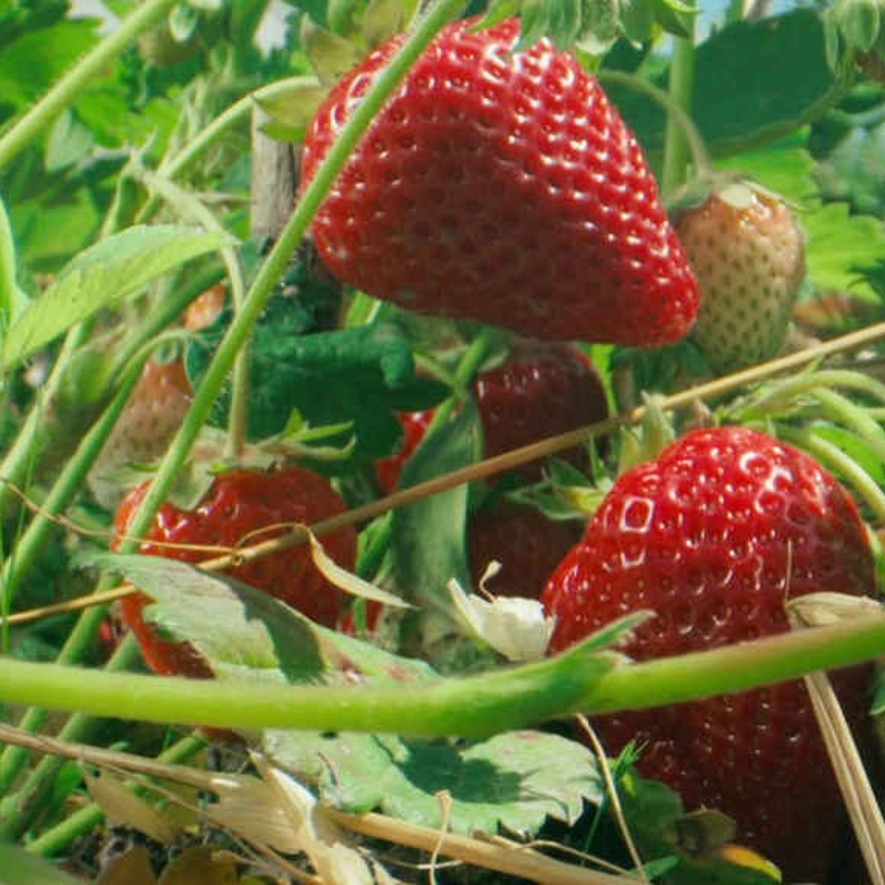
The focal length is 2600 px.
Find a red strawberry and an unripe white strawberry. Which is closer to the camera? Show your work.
Red strawberry: at (722, 595), depth ≈ 25.6 cm
Unripe white strawberry: at (741, 271), depth ≈ 30.5 cm
Comparison: 25.6 < 30.5
Closer to the camera: red strawberry
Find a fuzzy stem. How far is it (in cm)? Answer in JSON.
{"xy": [334, 162], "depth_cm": 24.9}
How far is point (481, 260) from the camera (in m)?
0.275
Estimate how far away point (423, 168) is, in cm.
27.3
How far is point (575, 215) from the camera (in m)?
0.276
